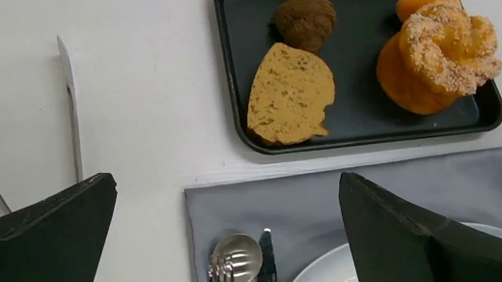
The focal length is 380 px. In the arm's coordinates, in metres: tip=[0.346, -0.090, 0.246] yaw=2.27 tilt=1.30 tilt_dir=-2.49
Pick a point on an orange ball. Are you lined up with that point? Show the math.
Orange ball: pixel (411, 1)
Going straight down, the gripper lands at: (193, 250)
Gap right in the picture: about 0.258 m
Gap up in the picture: about 0.302 m
Picture right, in the arm's axes = (cos(yaw), sin(yaw)) = (cos(2.27), sin(2.27)) = (-0.644, 0.765)
Picture up, in the arm's axes = (-sin(yaw), cos(yaw)) = (-0.765, -0.644)
Move = gap right * picture right + gap up * picture up = 0.258 * (-0.644, 0.765) + 0.302 * (-0.765, -0.644) = (-0.397, 0.003) m
New position = tip + move = (0.346, -0.090) + (-0.397, 0.003) = (-0.051, -0.087) m
Length of the move = sqrt((-0.397)^2 + 0.003^2) = 0.397 m
Lined up (within 0.02 m)? 0.397 >= 0.02, so no
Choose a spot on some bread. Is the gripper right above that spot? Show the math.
Bread: pixel (292, 88)
Going straight down, the gripper lands at: (193, 250)
Gap right in the picture: about 0.098 m
Gap up in the picture: about 0.167 m
Picture right, in the arm's axes = (cos(yaw), sin(yaw)) = (cos(2.27), sin(2.27)) = (-0.644, 0.765)
Picture up, in the arm's axes = (-sin(yaw), cos(yaw)) = (-0.765, -0.644)
Move = gap right * picture right + gap up * picture up = 0.098 * (-0.644, 0.765) + 0.167 * (-0.765, -0.644) = (-0.191, -0.033) m
New position = tip + move = (0.346, -0.090) + (-0.191, -0.033) = (0.155, -0.123) m
Length of the move = sqrt((-0.191)^2 + (-0.033)^2) = 0.194 m
Lined up (within 0.02 m)? 0.194 >= 0.02, so no
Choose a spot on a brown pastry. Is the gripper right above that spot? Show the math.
Brown pastry: pixel (304, 18)
Going straight down, the gripper lands at: (193, 250)
Gap right in the picture: about 0.114 m
Gap up in the picture: about 0.255 m
Picture right, in the arm's axes = (cos(yaw), sin(yaw)) = (cos(2.27), sin(2.27)) = (-0.644, 0.765)
Picture up, in the arm's axes = (-sin(yaw), cos(yaw)) = (-0.765, -0.644)
Move = gap right * picture right + gap up * picture up = 0.114 * (-0.644, 0.765) + 0.255 * (-0.765, -0.644) = (-0.268, -0.077) m
New position = tip + move = (0.346, -0.090) + (-0.268, -0.077) = (0.078, -0.167) m
Length of the move = sqrt((-0.268)^2 + (-0.077)^2) = 0.279 m
Lined up (within 0.02 m)? 0.279 >= 0.02, so no
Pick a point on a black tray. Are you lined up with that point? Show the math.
Black tray: pixel (364, 117)
Going straight down, the gripper lands at: (193, 250)
Gap right in the picture: about 0.193 m
Gap up in the picture: about 0.155 m
Picture right, in the arm's axes = (cos(yaw), sin(yaw)) = (cos(2.27), sin(2.27)) = (-0.644, 0.765)
Picture up, in the arm's axes = (-sin(yaw), cos(yaw)) = (-0.765, -0.644)
Move = gap right * picture right + gap up * picture up = 0.193 * (-0.644, 0.765) + 0.155 * (-0.765, -0.644) = (-0.243, 0.048) m
New position = tip + move = (0.346, -0.090) + (-0.243, 0.048) = (0.103, -0.042) m
Length of the move = sqrt((-0.243)^2 + 0.048^2) = 0.248 m
Lined up (within 0.02 m)? 0.248 >= 0.02, so no
